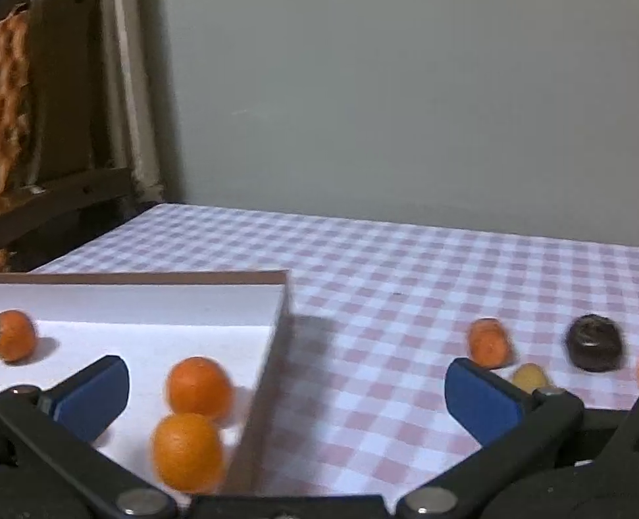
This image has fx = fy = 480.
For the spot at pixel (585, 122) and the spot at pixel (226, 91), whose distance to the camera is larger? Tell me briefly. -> The spot at pixel (226, 91), it's more distant.
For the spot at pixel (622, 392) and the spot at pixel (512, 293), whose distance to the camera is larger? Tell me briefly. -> The spot at pixel (512, 293), it's more distant.
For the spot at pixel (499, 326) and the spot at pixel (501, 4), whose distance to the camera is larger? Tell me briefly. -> The spot at pixel (501, 4), it's more distant.
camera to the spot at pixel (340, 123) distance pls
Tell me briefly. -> The spot at pixel (340, 123) sits about 23.3 inches away.
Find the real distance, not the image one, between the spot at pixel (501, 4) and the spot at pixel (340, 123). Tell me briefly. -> Roughly 9.7 inches in a straight line.
